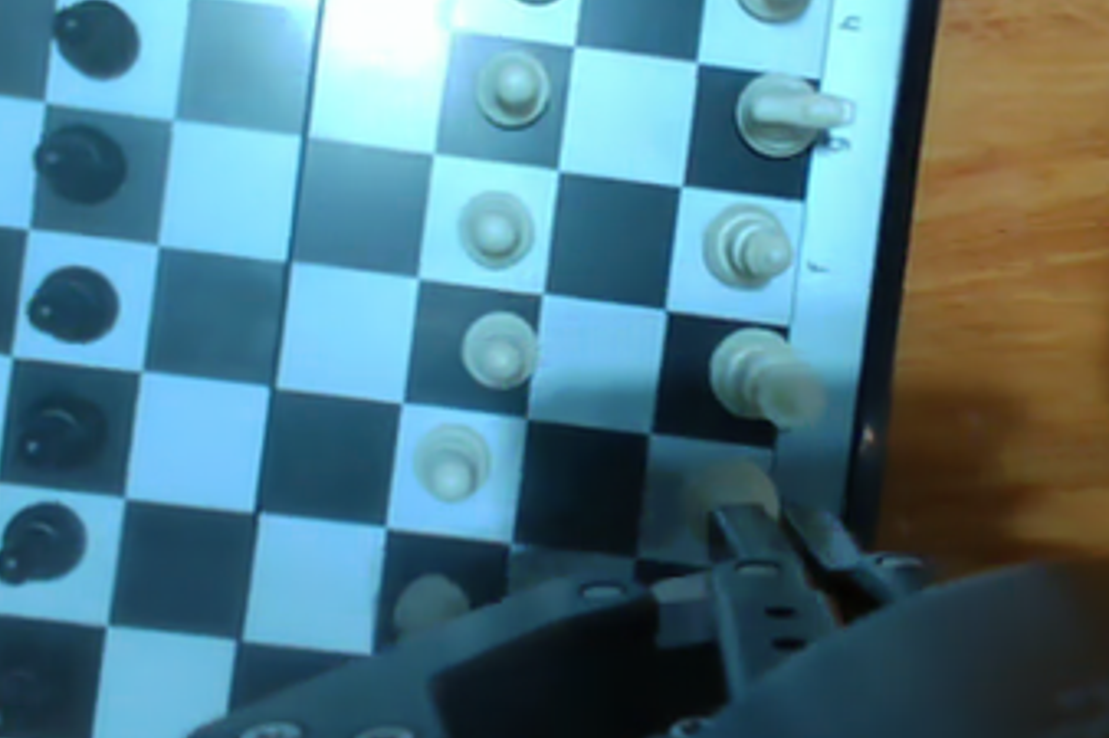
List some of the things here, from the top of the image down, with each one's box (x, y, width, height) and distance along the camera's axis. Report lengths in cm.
black chess piece: [52, 0, 89, 79], 25.8 cm
white chess piece: [476, 49, 75, 79], 26.0 cm
white chess piece: [735, 72, 121, 85], 24.4 cm
black chess piece: [36, 125, 92, 78], 25.5 cm
white chess piece: [459, 190, 76, 79], 26.2 cm
white chess piece: [702, 203, 92, 86], 26.3 cm
black chess piece: [26, 266, 92, 78], 25.9 cm
white chess piece: [463, 312, 75, 78], 25.5 cm
white chess piece: [709, 328, 118, 102], 25.7 cm
white chess piece: [413, 423, 79, 79], 25.4 cm

